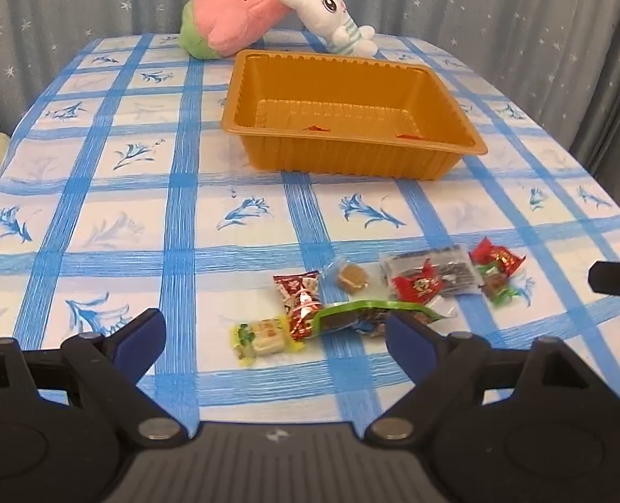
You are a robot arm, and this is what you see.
1. More than 30 inches between the camera and the spot at pixel (597,198)?
a: No
b: Yes
a
2. Q: distance between the spot at pixel (441,414) and the spot at pixel (43,97)?
a: 26 inches
b: 14 inches
c: 50 inches
a
3. Please report the distance between the lens and the spot at pixel (263,131).
a: 22 inches
b: 9 inches
c: 14 inches
d: 36 inches
c
4. What's the camera depth reading for the spot at pixel (533,240)?
a: 15 inches
b: 21 inches
c: 30 inches
d: 11 inches
a
5. Compute the depth of the spot at pixel (43,97) in camera coordinates.
a: 6 inches
b: 19 inches
c: 13 inches
d: 8 inches
b
6. What distance separates the spot at pixel (533,240) from the spot at pixel (597,198)?
a: 21 inches
b: 8 inches
c: 13 inches
b
7. Say the depth of the spot at pixel (441,414).
a: 5 inches
b: 3 inches
b
